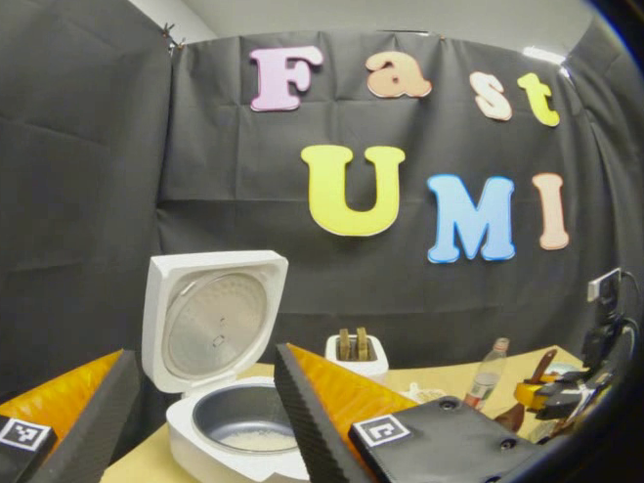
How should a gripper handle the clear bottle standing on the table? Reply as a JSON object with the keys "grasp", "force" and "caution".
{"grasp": "close around the sides of the body", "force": "gentle but firm", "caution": "keep it upright and avoid knocking nearby items"}
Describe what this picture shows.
A gripper with orange and black fingers faces a table holding an open white rice cooker and other items, in front of a black cloth backdrop decorated with colourful letters.
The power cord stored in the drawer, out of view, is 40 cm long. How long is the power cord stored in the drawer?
The power cord in the drawer is 40 cm long.
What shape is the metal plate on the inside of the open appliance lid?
It is round, like a flat disc.
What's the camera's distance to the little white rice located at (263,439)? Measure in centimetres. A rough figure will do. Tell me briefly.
Measured from the camera, the little white rice located at (263,439) is 48 cm away.
